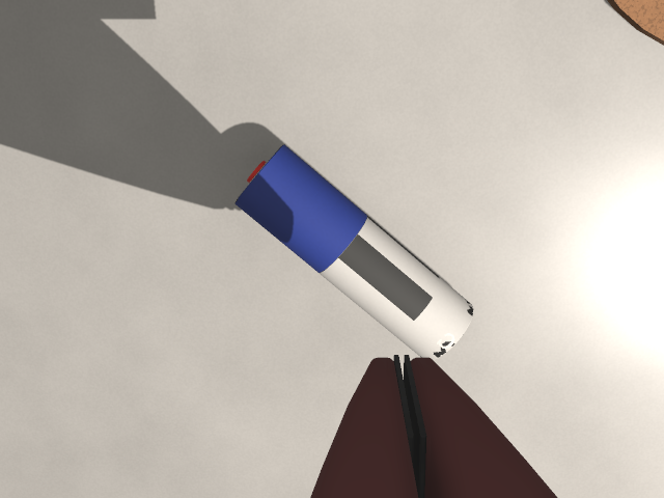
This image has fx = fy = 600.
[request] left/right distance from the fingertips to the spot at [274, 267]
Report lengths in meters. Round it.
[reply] About 0.03 meters left.
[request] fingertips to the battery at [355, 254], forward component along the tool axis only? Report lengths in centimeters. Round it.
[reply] Looks like 5 centimeters.
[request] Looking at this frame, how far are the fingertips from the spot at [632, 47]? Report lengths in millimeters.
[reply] I estimate 110 millimeters.
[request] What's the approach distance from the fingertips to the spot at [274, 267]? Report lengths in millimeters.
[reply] The spot at [274, 267]: 68 millimeters.
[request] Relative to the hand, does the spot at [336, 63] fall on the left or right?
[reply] From what I can see, left.
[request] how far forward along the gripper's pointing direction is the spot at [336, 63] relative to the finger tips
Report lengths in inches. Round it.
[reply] 3 inches more.
